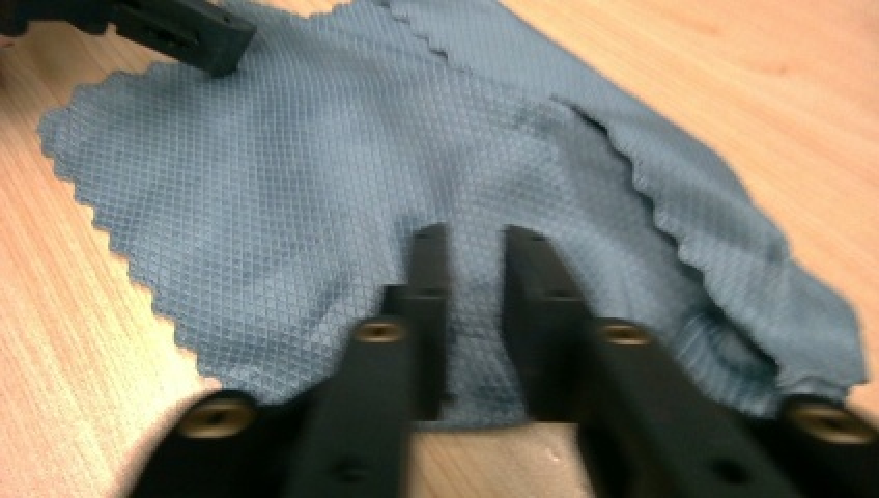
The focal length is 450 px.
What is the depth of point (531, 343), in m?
0.075
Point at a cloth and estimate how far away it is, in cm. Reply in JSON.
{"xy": [405, 117], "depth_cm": 15.3}
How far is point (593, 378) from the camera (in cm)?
6.5
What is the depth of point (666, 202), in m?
0.123
